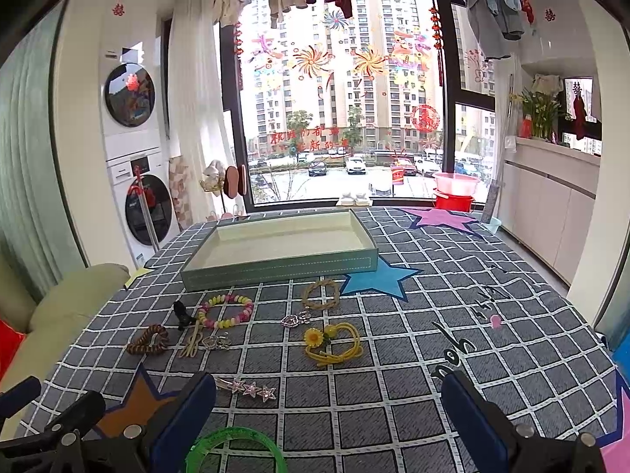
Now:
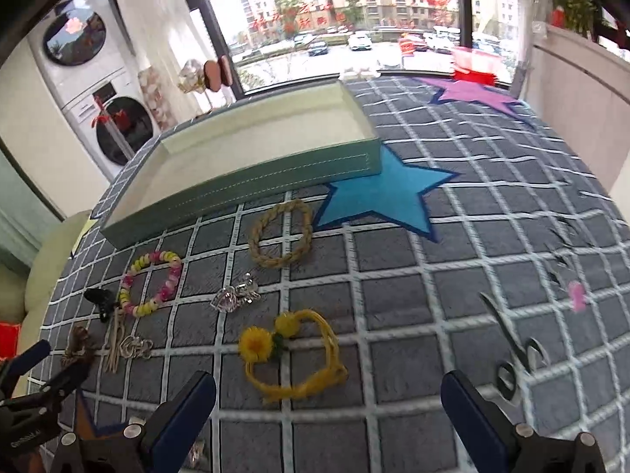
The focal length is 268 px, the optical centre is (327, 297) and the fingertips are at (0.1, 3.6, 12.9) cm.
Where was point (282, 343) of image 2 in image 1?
[327, 340]
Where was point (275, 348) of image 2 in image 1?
[324, 340]
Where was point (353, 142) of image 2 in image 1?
[362, 249]
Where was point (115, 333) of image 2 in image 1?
[194, 336]
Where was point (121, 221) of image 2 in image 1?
[196, 271]
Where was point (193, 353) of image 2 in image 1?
[267, 346]
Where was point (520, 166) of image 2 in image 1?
[463, 263]
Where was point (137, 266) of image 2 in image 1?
[213, 301]
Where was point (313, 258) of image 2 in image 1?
[340, 307]
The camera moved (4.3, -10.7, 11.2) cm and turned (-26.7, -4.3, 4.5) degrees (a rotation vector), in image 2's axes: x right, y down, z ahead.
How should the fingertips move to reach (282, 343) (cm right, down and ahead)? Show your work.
Same point in image 1: (327, 340)
Lens distortion: small
With the camera's turn undone = (327, 340) rotated by (26.7, 4.3, -4.5) degrees = (346, 211)
Shift in y = 211 − 343 = -132 px
Pixels from centre = 211 − 297 = -86 px
Depth = (focal length × move down − pixels from centre × move ahead) ÷ shift = (268 × (-10.7) − (-86) × 11.2) ÷ (-132) = (-2867.6 − (-963.2)) ÷ (-132) = -1904.4 ÷ (-132) = 14.4 cm
Right of the camera = (x − centre x) × depth ÷ focal length = (282 − 327) × 14.4 ÷ 268 = -2.4 cm
Down from the camera = (y − centre y) × depth ÷ focal length = (343 − 297) × 14.4 ÷ 268 = 2.5 cm
Offset = (right, down, depth) − fingertips = (-2.4, 2.5, 14.4) − (0.1, 3.6, 12.9) = (-2.5, -1.1, 1.5) cm
Between the fingers? no
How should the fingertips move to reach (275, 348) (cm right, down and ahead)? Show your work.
Same point in image 1: (324, 340)
Lens distortion: small
With the camera's turn undone = (324, 340) rotated by (26.7, 4.3, -4.5) degrees = (343, 211)
Shift in y = 211 − 348 = -137 px
Pixels from centre = 211 − 297 = -86 px
Depth = (focal length × move down − pixels from centre × move ahead) ÷ shift = (268 × (-10.7) − (-86) × 11.2) ÷ (-137) = (-2867.6 − (-963.2)) ÷ (-137) = -1904.4 ÷ (-137) = 13.9 cm
Right of the camera = (x − centre x) × depth ÷ focal length = (275 − 327) × 13.9 ÷ 268 = -2.7 cm
Down from the camera = (y − centre y) × depth ÷ focal length = (348 − 297) × 13.9 ÷ 268 = 2.6 cm
Offset = (right, down, depth) − fingertips = (-2.7, 2.6, 13.9) − (0.1, 3.6, 12.9) = (-2.8, -1.0, 1.0) cm
Between the fingers? maybe
